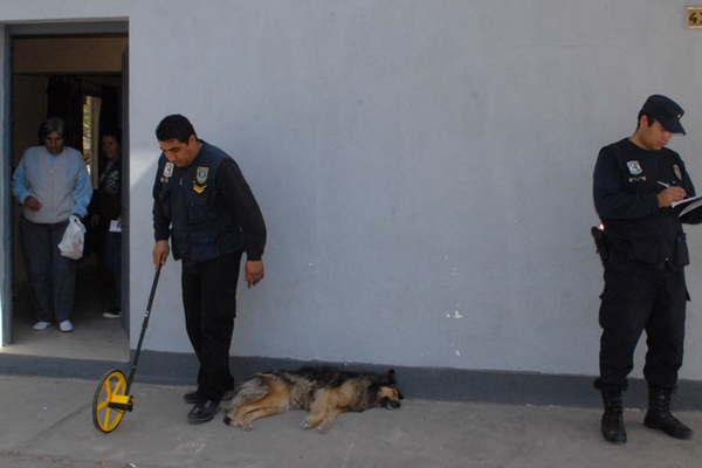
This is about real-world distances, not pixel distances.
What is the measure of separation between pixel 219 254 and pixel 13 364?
2.14 meters

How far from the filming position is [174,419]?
16.4 ft

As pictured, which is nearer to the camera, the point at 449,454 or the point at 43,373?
the point at 449,454

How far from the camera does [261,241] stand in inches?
188

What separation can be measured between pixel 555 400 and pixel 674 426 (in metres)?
0.77

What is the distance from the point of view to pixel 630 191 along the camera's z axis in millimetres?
4391

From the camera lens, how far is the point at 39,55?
27.9ft

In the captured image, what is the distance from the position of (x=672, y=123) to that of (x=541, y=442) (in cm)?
193

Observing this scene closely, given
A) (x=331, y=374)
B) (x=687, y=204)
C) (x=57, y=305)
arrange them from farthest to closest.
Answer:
(x=57, y=305), (x=331, y=374), (x=687, y=204)

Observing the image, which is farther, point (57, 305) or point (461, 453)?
point (57, 305)

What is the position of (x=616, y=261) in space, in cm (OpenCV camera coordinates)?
(149, 15, 446)

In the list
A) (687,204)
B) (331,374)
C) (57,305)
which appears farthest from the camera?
(57,305)

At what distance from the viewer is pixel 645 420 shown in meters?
4.75

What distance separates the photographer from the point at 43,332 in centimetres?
647

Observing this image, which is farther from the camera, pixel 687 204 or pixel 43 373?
pixel 43 373

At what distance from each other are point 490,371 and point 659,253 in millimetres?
1401

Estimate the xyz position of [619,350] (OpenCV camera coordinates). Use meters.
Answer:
(1.51, 0.65, 4.44)

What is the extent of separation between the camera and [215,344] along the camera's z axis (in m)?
4.90

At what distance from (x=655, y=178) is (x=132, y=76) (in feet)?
11.4

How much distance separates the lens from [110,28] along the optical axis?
569 cm

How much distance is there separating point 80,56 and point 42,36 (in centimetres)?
276

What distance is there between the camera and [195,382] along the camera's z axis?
18.3ft

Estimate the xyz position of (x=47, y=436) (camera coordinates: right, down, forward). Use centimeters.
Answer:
(-182, 121, 473)
